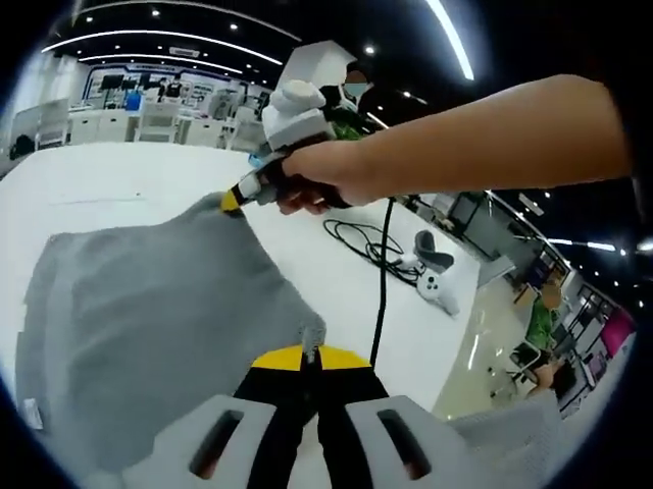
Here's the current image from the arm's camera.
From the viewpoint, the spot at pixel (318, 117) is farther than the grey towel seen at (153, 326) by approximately 4.2 cm.
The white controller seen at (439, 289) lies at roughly 45.2 cm from the camera.
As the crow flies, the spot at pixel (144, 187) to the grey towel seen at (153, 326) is 38.7 cm.
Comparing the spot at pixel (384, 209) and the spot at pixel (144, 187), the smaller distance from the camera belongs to the spot at pixel (144, 187).
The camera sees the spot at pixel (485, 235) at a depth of 476.1 cm.
